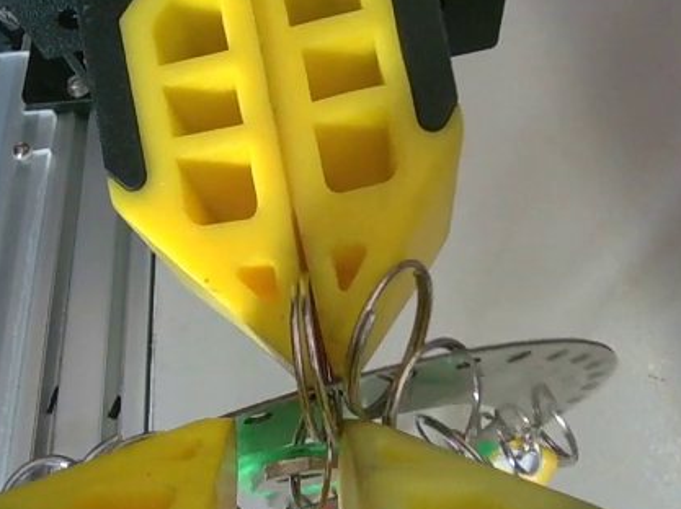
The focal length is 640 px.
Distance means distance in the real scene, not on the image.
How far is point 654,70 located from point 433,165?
357 millimetres

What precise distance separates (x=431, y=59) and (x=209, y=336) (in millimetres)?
236

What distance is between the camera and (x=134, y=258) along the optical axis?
0.32 m

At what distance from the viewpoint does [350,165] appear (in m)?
0.10

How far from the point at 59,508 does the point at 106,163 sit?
0.152 feet

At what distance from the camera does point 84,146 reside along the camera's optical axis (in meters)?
0.35

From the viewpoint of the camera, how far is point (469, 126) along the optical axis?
366 millimetres

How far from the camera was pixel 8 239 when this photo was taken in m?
0.32

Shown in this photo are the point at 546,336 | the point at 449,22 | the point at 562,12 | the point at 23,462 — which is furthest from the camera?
the point at 562,12

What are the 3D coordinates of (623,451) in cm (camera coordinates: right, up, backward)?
(11.9, -8.3, -28.6)

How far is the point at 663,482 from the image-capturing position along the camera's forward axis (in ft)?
0.92

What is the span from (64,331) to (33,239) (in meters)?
0.06

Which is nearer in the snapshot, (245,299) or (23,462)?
(245,299)

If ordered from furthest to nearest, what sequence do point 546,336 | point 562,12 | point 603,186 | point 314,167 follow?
point 562,12 > point 603,186 > point 546,336 > point 314,167

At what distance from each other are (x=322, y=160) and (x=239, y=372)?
8.62 inches

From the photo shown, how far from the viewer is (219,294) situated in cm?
8.9

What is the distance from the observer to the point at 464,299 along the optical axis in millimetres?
317

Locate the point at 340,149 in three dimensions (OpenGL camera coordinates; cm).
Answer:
(0.0, 1.5, -9.2)

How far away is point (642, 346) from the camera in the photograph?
1.012 feet

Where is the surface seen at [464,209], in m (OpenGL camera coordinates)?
(0.064, 0.024, -0.341)

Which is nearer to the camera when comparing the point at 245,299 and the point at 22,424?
the point at 245,299

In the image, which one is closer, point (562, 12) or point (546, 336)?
point (546, 336)
